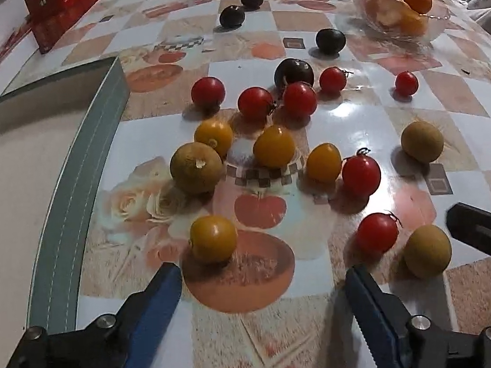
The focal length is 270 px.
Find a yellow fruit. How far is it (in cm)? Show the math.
Position in the image: (213, 238)
Opposite edges: (211, 265), (215, 214)
Span in the image = sqrt((215 - 211)**2 + (265 - 214)**2) = 51 px
Real span ~ 2.3 cm
Distance = focal length * real span / span in the image = 270 * 2.3 / 51 = 12.2 cm
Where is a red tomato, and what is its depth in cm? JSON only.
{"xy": [376, 234], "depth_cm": 11.4}
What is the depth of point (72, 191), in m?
0.111
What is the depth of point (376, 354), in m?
0.071
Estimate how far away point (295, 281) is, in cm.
11.9
